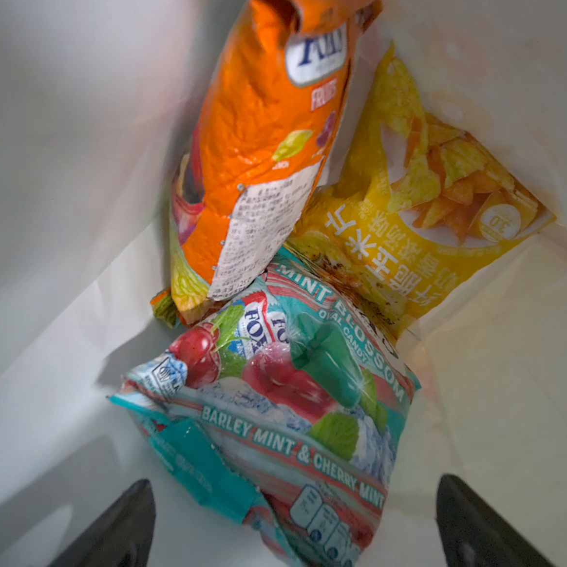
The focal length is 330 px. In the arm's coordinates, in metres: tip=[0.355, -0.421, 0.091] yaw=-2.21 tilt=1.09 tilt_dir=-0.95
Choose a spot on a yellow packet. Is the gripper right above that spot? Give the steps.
Yellow packet: at (425, 210)
Spot straight below the gripper: (245, 497)
Gap right in the picture ~ 0.083 m
Gap up in the picture ~ 0.134 m
Picture right, in the arm's axes = (cos(yaw), sin(yaw)) = (cos(-2.21), sin(-2.21)) = (-0.597, -0.803)
Picture up, in the arm's axes = (-sin(yaw), cos(yaw)) = (0.803, -0.597)
Move = gap right * picture right + gap up * picture up = 0.083 * (-0.597, -0.803) + 0.134 * (0.803, -0.597) = (0.058, -0.147) m
Target = tip + move = (0.355, -0.421) + (0.058, -0.147) = (0.413, -0.568) m
Distance to move = sqrt(0.058**2 + (-0.147)**2) = 0.158 m
Lined up (within 0.02 m)? 0.158 >= 0.02, so no
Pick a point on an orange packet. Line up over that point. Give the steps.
Orange packet: at (246, 178)
Spot straight below the gripper: (245, 497)
Gap right in the picture ~ -0.028 m
Gap up in the picture ~ 0.088 m
Picture right, in the arm's axes = (cos(yaw), sin(yaw)) = (cos(-2.21), sin(-2.21)) = (-0.597, -0.803)
Picture up, in the arm's axes = (-sin(yaw), cos(yaw)) = (0.803, -0.597)
Move = gap right * picture right + gap up * picture up = -0.028 * (-0.597, -0.803) + 0.088 * (0.803, -0.597) = (0.087, -0.030) m
Target = tip + move = (0.355, -0.421) + (0.087, -0.030) = (0.442, -0.451) m
Distance to move = sqrt(0.087**2 + (-0.030)**2) = 0.092 m
Already lined up (within 0.02 m)? 0.092 >= 0.02, so no
